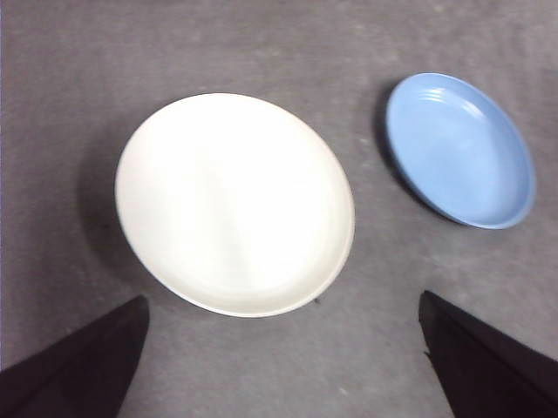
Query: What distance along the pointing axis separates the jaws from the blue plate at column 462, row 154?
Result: 36.9 centimetres.
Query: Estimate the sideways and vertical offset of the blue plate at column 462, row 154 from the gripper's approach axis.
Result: Right by 21.3 centimetres; down by 3.5 centimetres.
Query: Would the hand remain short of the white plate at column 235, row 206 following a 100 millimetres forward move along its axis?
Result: Yes.
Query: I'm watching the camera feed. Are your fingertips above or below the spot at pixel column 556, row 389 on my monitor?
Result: Above.
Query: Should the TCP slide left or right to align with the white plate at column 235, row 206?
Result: Left.
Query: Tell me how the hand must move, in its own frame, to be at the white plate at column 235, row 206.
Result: Left by 4.6 centimetres; down by 5.1 centimetres; forward by 22.8 centimetres.
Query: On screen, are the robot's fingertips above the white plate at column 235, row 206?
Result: No.
